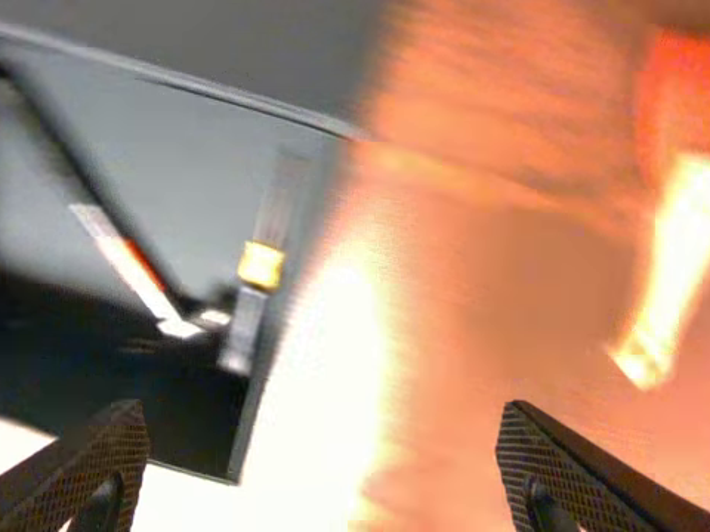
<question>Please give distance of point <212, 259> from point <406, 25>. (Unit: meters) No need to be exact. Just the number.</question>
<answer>0.16</answer>
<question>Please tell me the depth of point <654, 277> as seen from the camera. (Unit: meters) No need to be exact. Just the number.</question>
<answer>0.29</answer>
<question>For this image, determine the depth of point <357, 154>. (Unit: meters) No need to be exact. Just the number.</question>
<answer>0.26</answer>
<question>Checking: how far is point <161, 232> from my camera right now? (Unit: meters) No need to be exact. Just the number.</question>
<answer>0.27</answer>
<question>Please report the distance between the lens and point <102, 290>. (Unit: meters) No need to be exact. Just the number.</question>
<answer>0.28</answer>
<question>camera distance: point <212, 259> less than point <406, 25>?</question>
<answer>No.</answer>
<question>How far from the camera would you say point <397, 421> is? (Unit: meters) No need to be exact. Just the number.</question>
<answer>0.32</answer>
